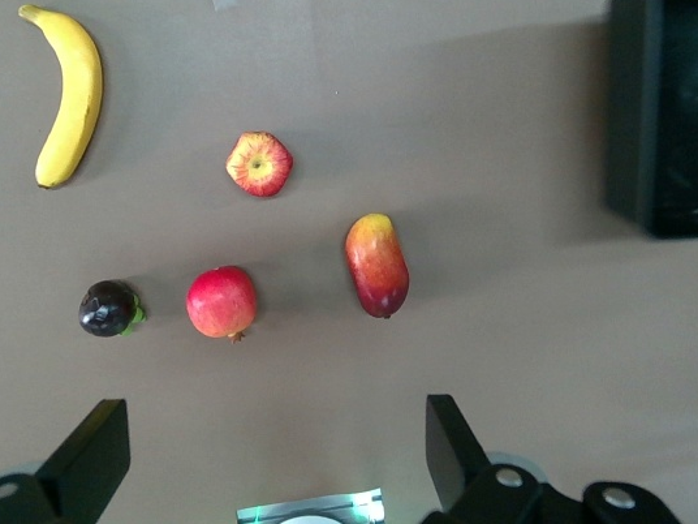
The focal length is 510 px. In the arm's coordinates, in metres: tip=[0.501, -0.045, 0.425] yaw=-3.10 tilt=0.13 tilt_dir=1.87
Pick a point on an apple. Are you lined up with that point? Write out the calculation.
Apple: pixel (259, 162)
Going straight down, the gripper lands at: (291, 190)
Offset right in the picture ≈ -0.030 m
Offset up in the picture ≈ 0.040 m
Picture right, in the arm's axes = (cos(yaw), sin(yaw)) = (cos(-3.10), sin(-3.10)) = (-0.999, -0.042)
Picture up, in the arm's axes = (-sin(yaw), cos(yaw)) = (0.042, -0.999)
Move = offset right × picture right + offset up × picture up = -0.030 × (-0.999, -0.042) + 0.040 × (0.042, -0.999) = (0.032, -0.039) m
Target = tip + move = (0.501, -0.045) + (0.032, -0.039) = (0.533, -0.084) m
Length of the move = √(0.032² + (-0.039)²) = 0.050 m
Lined up (within 0.02 m)? 0.050 ≥ 0.02, so no
